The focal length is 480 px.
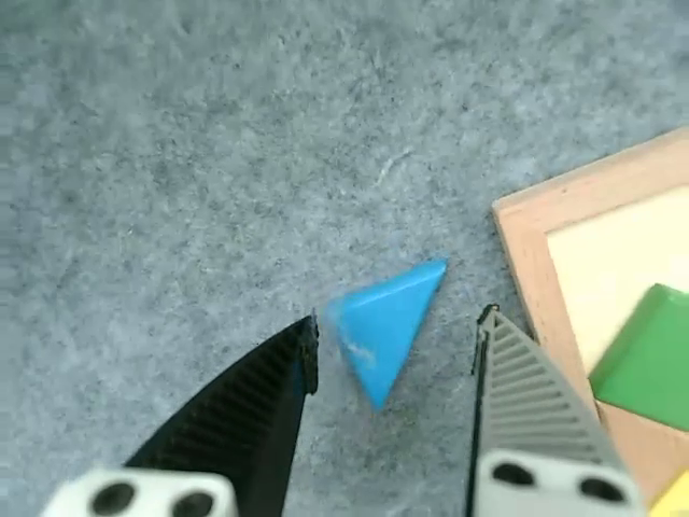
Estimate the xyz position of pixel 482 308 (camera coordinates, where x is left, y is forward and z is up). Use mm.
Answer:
(-39, 137, -14)

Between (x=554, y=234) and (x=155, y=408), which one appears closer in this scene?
(x=554, y=234)

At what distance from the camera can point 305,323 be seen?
12.6 cm

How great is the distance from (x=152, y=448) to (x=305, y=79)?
0.087 metres

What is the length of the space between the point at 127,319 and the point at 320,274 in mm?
59

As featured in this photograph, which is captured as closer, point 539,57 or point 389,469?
point 539,57

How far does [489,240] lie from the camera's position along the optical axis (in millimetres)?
130

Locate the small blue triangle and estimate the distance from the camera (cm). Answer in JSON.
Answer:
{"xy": [382, 326], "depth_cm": 13.4}

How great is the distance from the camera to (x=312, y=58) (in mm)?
117

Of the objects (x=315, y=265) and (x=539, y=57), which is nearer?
(x=539, y=57)

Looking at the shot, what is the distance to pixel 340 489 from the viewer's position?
0.163 metres

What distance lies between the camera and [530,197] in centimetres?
11.7

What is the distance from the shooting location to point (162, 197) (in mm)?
130

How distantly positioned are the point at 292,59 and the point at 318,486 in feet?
0.433

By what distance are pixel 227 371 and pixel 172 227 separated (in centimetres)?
4.9

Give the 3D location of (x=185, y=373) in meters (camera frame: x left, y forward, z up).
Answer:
(0.048, 0.149, -0.035)

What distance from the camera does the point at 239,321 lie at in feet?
0.465

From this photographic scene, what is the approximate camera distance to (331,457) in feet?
0.520
